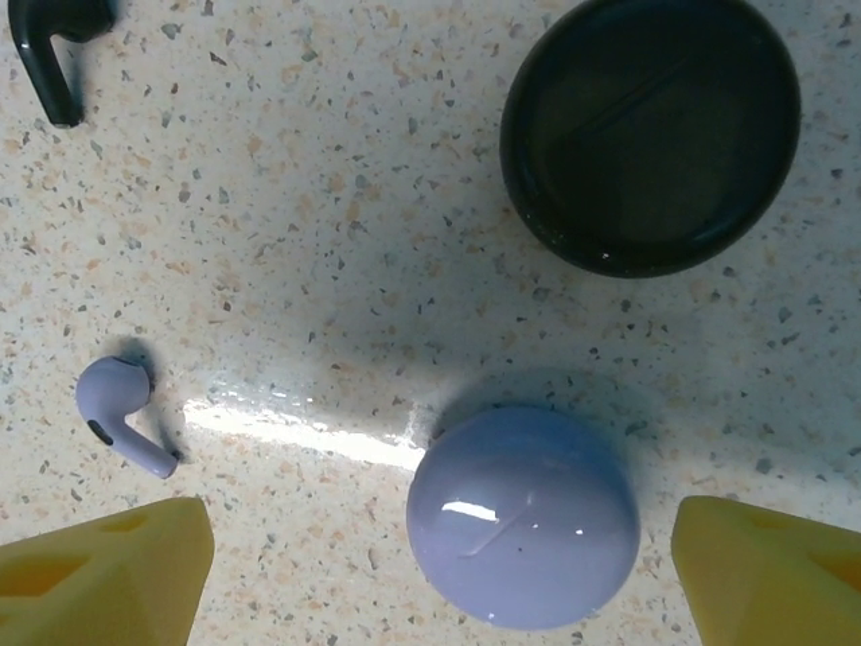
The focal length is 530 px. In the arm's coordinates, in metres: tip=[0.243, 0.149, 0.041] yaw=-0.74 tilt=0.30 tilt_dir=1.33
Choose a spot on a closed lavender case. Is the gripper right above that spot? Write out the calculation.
Closed lavender case: pixel (523, 517)
Spot straight below the gripper: (452, 477)
Error right in the picture ≈ 0.015 m
Error up in the picture ≈ -0.006 m
Picture right, in the arm's axes = (cos(yaw), sin(yaw)) = (cos(-0.74), sin(-0.74)) = (0.738, -0.674)
Picture up, in the arm's axes = (-sin(yaw), cos(yaw)) = (0.674, 0.738)
Move = error right × picture right + error up × picture up = 0.015 × (0.738, -0.674) + (-0.006) × (0.674, 0.738) = (0.007, -0.015) m
Goal = tip + move = (0.243, 0.149) + (0.007, -0.015) = (0.250, 0.134) m
Length of the move = √(0.007² + (-0.015)²) = 0.017 m
Lined up (within 0.02 m)? 0.017 < 0.02, so yes
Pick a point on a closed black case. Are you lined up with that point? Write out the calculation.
Closed black case: pixel (649, 128)
Spot straight below the gripper: (452, 477)
Error right in the picture ≈ 0.033 m
Error up in the picture ≈ 0.067 m
Picture right, in the arm's axes = (cos(yaw), sin(yaw)) = (cos(-0.74), sin(-0.74)) = (0.738, -0.674)
Picture up, in the arm's axes = (-sin(yaw), cos(yaw)) = (0.674, 0.738)
Move = error right × picture right + error up × picture up = 0.033 × (0.738, -0.674) + 0.067 × (0.674, 0.738) = (0.070, 0.027) m
Goal = tip + move = (0.243, 0.149) + (0.070, 0.027) = (0.313, 0.176) m
Length of the move = √(0.070² + 0.027²) = 0.075 m
Lined up (within 0.02 m)? 0.075 ≥ 0.02, so no
